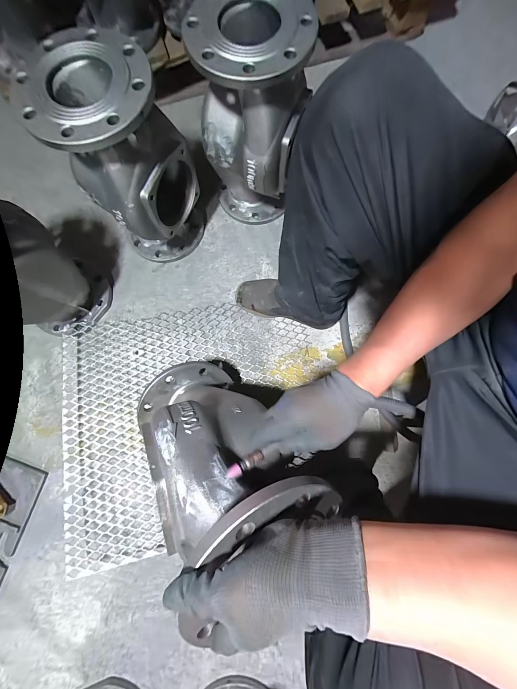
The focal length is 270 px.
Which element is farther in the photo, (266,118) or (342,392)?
(266,118)

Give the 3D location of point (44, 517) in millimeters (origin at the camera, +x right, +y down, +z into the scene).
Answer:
(-500, 405, 630)

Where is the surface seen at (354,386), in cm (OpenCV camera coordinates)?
(11.3, 4.9, 31.6)

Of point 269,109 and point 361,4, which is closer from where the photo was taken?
point 269,109

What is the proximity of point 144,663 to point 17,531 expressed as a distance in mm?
403

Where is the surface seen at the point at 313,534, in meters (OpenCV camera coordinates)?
(0.047, 0.161, 0.229)

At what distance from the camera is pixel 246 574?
8.28 inches

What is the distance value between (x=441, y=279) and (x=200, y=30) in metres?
0.521

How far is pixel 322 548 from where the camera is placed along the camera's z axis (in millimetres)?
217

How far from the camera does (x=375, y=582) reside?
198 mm

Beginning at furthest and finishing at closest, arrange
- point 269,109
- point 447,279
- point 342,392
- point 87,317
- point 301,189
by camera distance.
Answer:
point 87,317 > point 269,109 > point 301,189 > point 342,392 > point 447,279

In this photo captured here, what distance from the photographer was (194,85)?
2.465ft

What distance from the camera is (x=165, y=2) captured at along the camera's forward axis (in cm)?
66.2

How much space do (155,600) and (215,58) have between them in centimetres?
103.3

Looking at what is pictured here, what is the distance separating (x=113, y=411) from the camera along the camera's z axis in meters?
0.653

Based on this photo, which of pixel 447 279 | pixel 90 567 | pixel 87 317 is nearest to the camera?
pixel 447 279

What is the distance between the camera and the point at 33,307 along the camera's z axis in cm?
55.0

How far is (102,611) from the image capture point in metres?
0.603

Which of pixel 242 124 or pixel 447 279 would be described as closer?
pixel 447 279

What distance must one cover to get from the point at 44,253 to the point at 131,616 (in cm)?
78.5

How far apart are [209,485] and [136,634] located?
22.97 inches

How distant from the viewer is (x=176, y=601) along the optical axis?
22.8 centimetres

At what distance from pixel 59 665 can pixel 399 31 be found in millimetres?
1897
